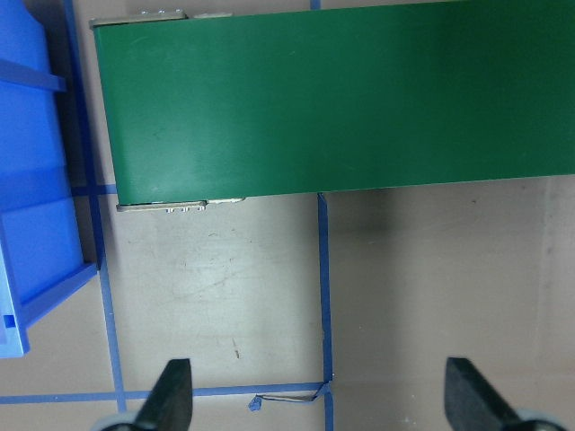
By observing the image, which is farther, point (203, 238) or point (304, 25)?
point (203, 238)

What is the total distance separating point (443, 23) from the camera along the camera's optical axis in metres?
0.355

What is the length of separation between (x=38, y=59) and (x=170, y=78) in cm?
14.1

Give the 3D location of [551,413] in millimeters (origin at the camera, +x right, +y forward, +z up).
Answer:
(311, 505, -240)

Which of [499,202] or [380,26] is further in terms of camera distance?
[499,202]

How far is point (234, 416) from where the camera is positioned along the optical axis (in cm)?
49.3

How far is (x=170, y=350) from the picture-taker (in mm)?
477

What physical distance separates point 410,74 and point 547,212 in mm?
228

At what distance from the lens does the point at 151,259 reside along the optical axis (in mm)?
458

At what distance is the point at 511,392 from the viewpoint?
496mm

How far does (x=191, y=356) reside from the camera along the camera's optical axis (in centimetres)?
47.8

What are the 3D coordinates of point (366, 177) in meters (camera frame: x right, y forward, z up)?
(0.064, 0.375, 0.034)

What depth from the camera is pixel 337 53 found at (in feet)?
1.177

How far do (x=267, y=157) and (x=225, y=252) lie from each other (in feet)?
0.443

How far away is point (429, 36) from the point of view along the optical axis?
35.7 cm

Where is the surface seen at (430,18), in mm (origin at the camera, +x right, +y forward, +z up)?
(115, 354, 167)

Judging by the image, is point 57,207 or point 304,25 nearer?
point 304,25

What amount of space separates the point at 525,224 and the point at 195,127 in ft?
1.177

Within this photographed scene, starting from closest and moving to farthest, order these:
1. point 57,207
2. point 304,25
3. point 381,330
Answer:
point 304,25, point 57,207, point 381,330

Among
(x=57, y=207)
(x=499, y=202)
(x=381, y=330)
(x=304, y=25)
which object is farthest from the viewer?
(x=381, y=330)

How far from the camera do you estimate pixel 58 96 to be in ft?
1.379

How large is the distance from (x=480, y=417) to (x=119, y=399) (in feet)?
1.556

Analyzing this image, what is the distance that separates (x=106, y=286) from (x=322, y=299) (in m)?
0.239
